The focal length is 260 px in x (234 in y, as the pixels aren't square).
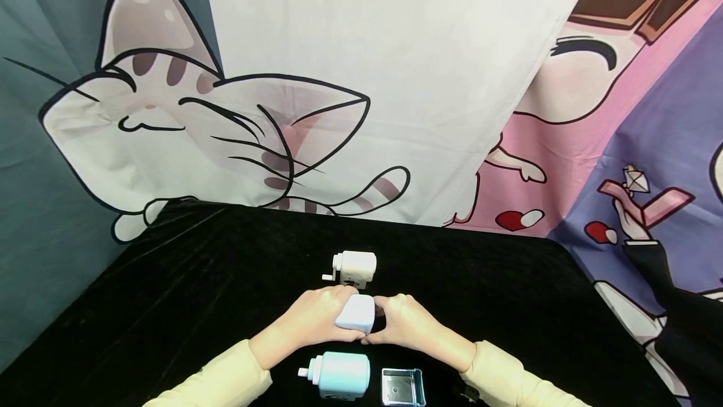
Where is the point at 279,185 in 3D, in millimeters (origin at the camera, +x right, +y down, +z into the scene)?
(-192, -48, 602)

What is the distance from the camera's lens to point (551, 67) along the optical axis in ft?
1.360

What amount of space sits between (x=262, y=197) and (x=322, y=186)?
0.160 m

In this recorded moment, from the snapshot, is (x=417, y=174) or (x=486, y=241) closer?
(x=417, y=174)

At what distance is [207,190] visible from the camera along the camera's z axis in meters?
0.642

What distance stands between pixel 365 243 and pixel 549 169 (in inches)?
16.87

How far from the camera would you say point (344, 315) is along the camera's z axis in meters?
0.397

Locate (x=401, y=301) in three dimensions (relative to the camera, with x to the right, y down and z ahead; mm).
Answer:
(59, 164, 400)

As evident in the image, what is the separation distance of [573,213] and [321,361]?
604mm

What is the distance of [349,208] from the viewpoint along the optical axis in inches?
25.99

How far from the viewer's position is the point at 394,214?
670mm

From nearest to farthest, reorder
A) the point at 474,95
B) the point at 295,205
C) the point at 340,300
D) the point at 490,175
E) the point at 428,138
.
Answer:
the point at 340,300
the point at 474,95
the point at 428,138
the point at 490,175
the point at 295,205

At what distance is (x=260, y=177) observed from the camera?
59.3 cm

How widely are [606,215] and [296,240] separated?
0.672 m

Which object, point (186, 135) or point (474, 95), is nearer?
point (474, 95)

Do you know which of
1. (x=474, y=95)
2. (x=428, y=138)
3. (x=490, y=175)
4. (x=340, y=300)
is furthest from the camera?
(x=490, y=175)

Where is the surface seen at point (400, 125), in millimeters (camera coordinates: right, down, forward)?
(69, -162, 490)

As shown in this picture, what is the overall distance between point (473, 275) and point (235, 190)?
58.8 cm

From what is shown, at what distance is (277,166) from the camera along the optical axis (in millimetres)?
563

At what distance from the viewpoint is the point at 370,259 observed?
48.6cm

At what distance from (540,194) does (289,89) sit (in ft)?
1.952

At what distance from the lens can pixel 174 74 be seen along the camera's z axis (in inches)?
18.23
